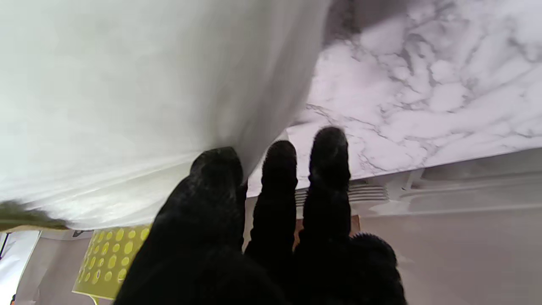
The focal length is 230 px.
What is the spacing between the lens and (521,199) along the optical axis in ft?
1.167

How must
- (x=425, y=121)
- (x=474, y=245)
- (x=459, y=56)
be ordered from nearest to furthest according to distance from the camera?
(x=459, y=56) → (x=425, y=121) → (x=474, y=245)

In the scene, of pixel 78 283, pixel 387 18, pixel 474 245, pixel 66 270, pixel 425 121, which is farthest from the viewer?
pixel 66 270

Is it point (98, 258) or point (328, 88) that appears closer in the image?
point (328, 88)

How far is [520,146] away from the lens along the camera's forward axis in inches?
12.23

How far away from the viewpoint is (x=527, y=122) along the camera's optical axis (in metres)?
0.257

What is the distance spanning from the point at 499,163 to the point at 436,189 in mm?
104

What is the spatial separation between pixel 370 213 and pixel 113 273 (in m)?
0.415

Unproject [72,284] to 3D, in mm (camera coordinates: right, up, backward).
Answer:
(-564, -358, -665)

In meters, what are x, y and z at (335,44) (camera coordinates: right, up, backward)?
(0.049, 0.083, -0.163)

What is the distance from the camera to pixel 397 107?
230 millimetres

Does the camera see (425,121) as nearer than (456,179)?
Yes

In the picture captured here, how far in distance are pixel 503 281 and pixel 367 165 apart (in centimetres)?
25.4

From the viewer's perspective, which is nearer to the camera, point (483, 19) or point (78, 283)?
point (483, 19)

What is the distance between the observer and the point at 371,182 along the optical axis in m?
0.436

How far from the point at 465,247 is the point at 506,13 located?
355 millimetres

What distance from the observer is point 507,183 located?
368 millimetres

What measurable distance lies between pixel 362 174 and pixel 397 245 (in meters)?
0.135

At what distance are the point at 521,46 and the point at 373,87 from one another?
102 millimetres

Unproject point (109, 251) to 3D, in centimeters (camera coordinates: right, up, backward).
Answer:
(-22.3, -12.6, -32.6)

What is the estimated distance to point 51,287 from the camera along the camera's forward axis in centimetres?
68.3

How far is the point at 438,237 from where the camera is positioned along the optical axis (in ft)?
1.243

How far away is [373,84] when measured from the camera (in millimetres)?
199
